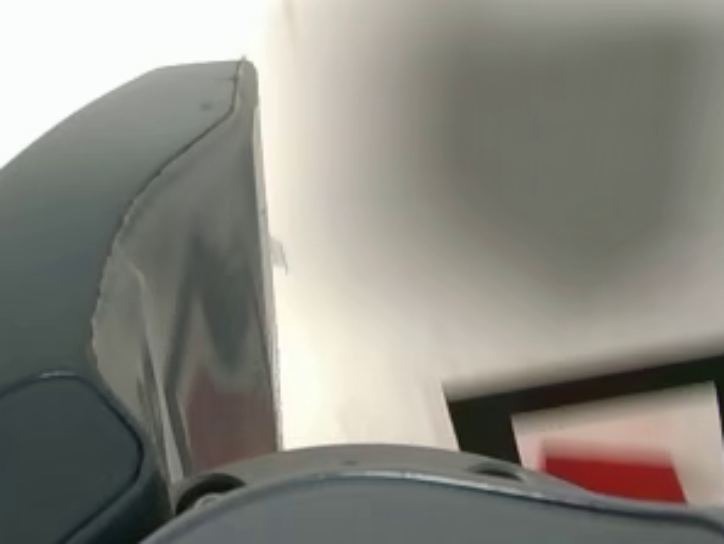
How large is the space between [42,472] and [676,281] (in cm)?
24.7

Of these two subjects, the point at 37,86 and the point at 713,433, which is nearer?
the point at 37,86

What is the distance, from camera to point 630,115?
258 millimetres

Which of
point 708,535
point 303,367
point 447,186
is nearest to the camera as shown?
point 708,535

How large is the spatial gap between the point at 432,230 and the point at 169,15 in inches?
3.78

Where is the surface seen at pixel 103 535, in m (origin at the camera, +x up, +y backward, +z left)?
(-0.018, -0.065, 0.017)

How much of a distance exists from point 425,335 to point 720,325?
85 mm

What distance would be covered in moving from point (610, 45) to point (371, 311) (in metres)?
0.103

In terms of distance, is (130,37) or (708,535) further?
(130,37)

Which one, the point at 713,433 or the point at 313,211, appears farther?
the point at 713,433

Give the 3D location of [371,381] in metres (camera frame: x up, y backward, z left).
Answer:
(-0.034, -0.308, -0.002)

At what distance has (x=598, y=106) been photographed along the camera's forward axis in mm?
257

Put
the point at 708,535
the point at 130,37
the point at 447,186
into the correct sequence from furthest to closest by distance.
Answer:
the point at 447,186
the point at 130,37
the point at 708,535

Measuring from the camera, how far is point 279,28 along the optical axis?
0.245 meters

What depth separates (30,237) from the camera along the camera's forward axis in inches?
3.30

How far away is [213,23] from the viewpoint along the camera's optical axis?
0.244 meters

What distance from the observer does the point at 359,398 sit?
0.312m

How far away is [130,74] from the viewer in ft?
0.825

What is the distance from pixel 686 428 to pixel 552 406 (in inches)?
1.65

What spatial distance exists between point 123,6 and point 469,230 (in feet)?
0.378

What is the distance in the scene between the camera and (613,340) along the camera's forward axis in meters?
0.298

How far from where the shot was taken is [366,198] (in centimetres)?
27.2

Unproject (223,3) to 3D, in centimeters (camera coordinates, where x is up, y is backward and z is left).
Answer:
(7.0, -24.1, 3.6)
